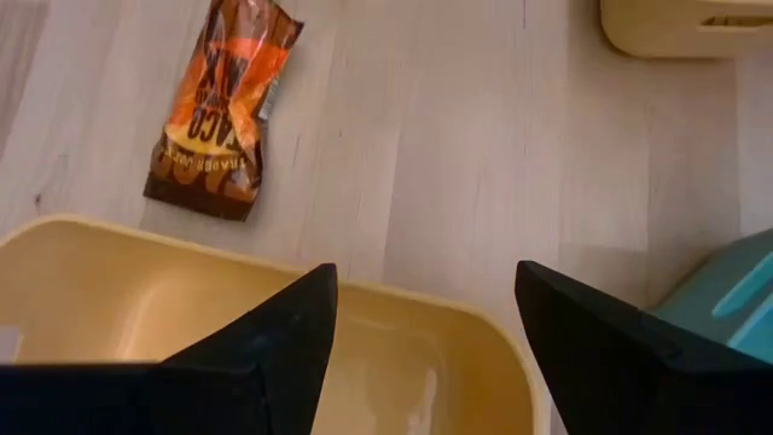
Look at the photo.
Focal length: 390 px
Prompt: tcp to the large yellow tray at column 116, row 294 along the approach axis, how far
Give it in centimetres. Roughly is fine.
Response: 7

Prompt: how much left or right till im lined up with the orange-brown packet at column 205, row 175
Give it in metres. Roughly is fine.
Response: 0.11 left

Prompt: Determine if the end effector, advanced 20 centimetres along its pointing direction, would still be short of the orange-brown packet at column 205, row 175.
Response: no

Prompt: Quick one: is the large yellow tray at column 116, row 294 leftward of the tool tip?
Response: yes

